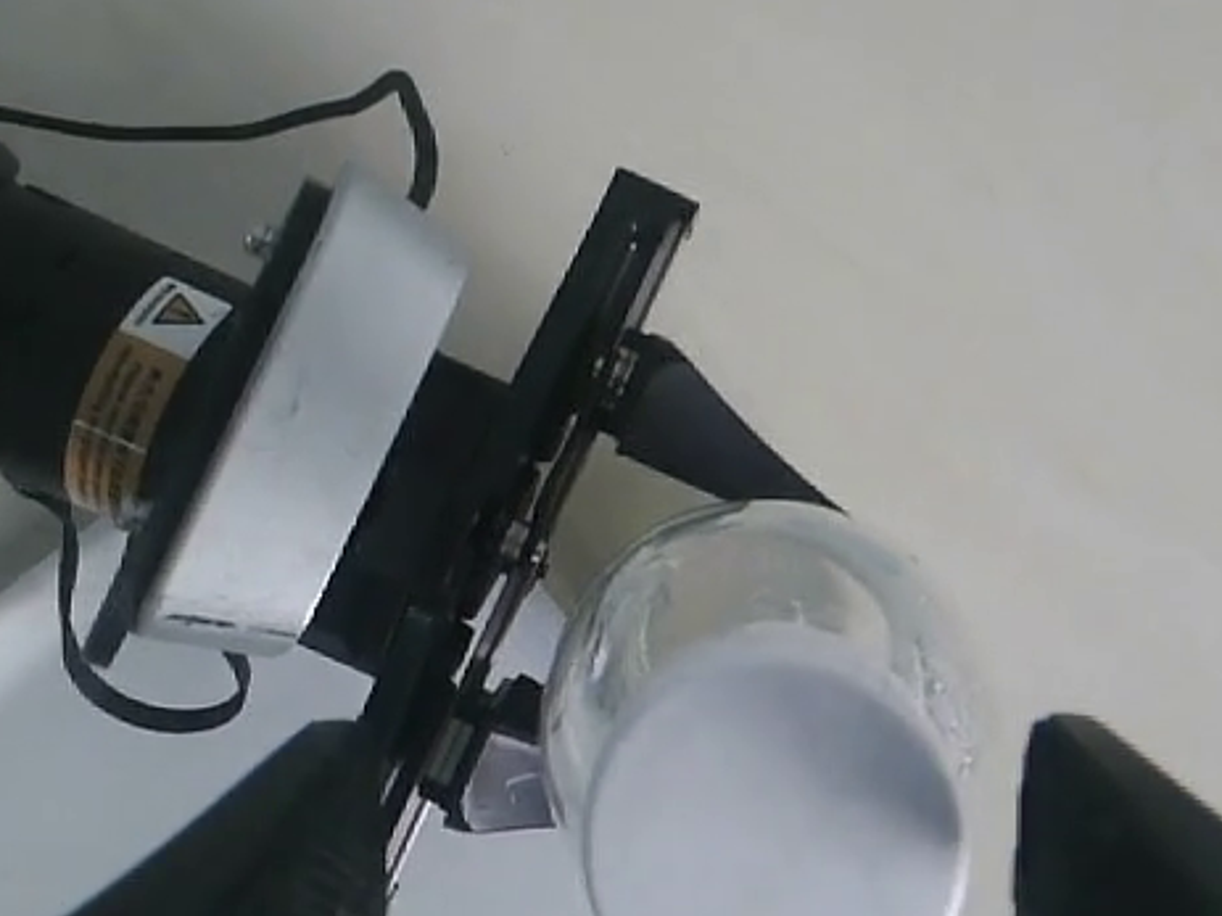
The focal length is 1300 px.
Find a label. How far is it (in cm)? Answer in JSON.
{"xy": [175, 318], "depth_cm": 25.2}
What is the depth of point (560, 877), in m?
0.348
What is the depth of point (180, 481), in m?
0.190
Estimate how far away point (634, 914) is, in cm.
13.0
